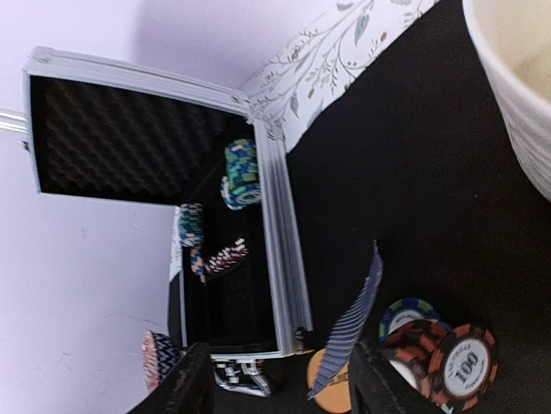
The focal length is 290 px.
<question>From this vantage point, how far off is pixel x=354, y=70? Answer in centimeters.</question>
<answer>That's 21.2 centimeters.</answer>
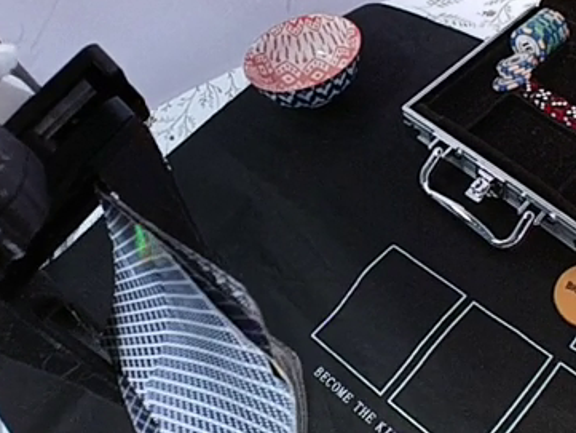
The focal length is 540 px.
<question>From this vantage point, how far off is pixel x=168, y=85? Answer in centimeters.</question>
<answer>That's 66.1 centimeters.</answer>
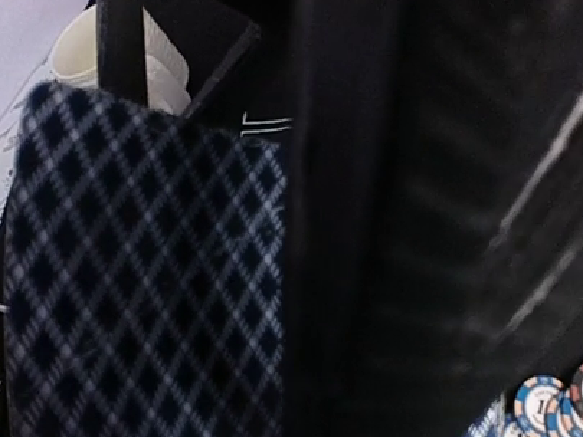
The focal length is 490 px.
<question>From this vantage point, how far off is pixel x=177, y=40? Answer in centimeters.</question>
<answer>That's 45.1 centimeters.</answer>
